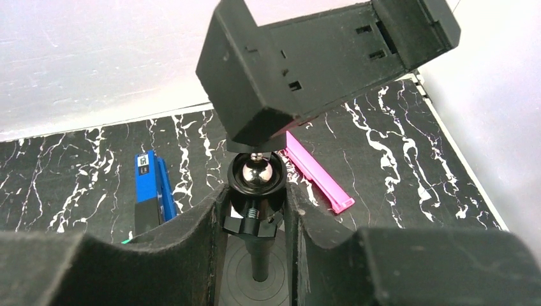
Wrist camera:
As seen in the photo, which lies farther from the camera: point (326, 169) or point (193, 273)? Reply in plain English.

The farther one is point (326, 169).

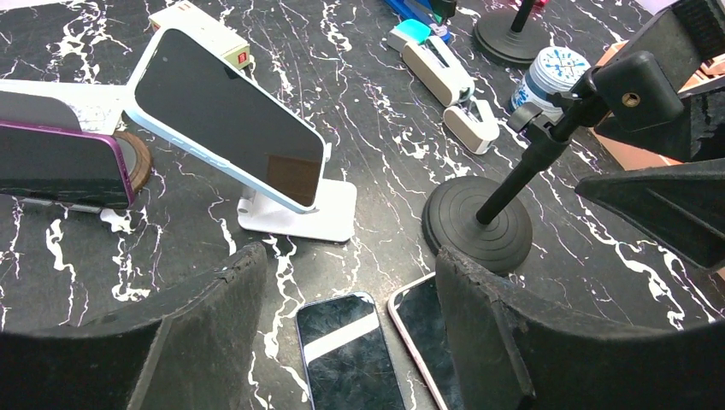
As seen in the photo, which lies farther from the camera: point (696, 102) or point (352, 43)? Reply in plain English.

The farther one is point (352, 43).

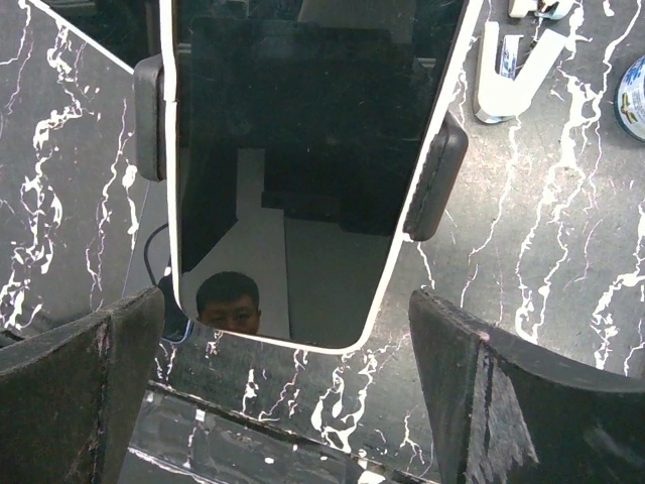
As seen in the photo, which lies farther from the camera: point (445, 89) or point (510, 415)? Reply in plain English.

The farther one is point (445, 89).

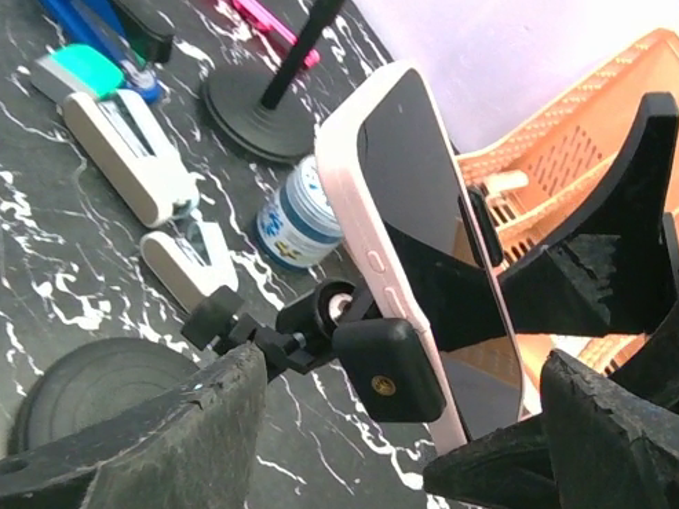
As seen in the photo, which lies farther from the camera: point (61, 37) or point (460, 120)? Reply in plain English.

The farther one is point (460, 120).

